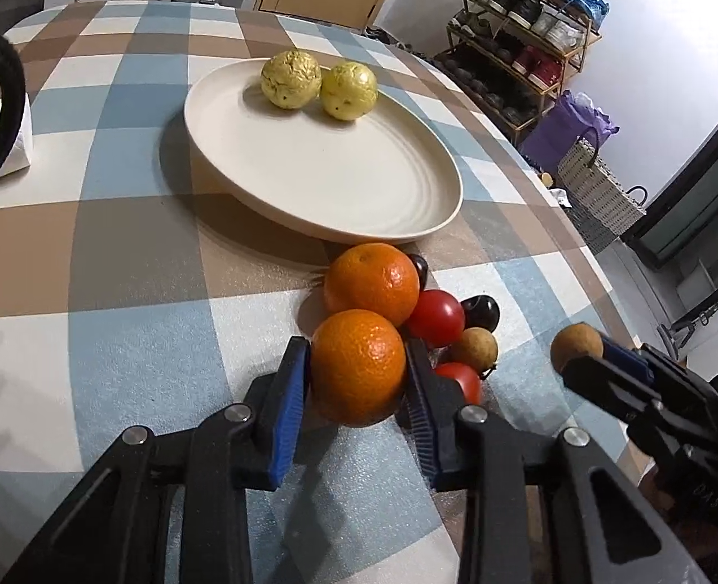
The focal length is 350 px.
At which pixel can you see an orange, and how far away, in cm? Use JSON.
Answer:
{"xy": [358, 384], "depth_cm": 10.3}

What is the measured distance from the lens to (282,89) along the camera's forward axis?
21.1cm

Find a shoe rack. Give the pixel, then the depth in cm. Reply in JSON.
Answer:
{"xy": [523, 34], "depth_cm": 118.6}

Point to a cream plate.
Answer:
[422,220]

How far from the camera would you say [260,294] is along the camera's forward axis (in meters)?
0.15

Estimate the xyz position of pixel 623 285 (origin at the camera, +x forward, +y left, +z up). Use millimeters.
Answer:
(1607, -1553, -4)

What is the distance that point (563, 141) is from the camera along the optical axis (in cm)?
112.6

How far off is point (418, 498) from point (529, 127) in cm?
168.7

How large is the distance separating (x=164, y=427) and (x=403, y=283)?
0.11m

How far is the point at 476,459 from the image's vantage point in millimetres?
69

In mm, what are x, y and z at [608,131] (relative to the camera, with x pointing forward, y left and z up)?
(1029, -1025, 619)

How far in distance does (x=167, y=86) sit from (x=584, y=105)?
1.57m

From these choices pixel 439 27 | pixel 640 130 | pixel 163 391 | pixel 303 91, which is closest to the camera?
pixel 163 391

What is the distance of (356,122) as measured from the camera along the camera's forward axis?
267 mm

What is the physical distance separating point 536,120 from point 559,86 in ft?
0.70

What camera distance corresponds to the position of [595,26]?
91.4cm

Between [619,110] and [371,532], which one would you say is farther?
[619,110]

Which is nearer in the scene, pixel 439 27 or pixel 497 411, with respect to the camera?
pixel 497 411

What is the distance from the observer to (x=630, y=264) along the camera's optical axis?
5.854 feet

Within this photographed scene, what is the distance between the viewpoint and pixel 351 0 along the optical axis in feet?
5.95
